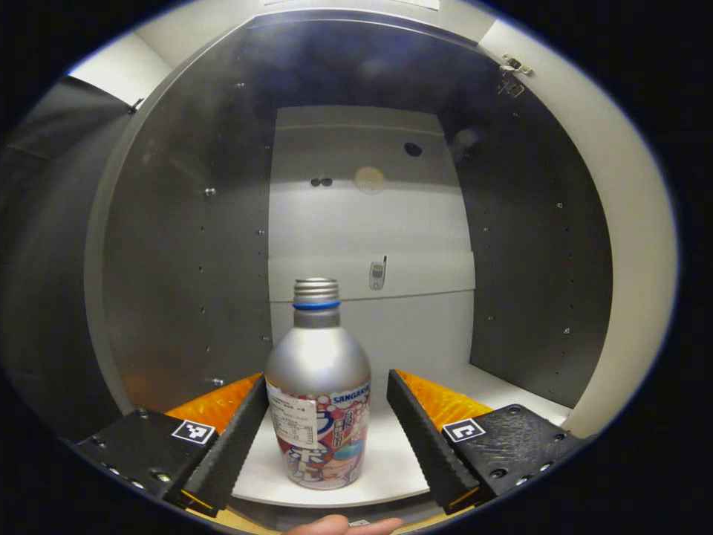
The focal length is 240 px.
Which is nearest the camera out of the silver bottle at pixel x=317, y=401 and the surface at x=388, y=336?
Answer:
The silver bottle at pixel x=317, y=401.
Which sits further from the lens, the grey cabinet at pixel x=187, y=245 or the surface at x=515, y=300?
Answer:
The surface at x=515, y=300.
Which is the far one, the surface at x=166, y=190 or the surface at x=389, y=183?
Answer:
The surface at x=389, y=183.
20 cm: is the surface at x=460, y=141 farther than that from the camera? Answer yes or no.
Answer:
Yes.
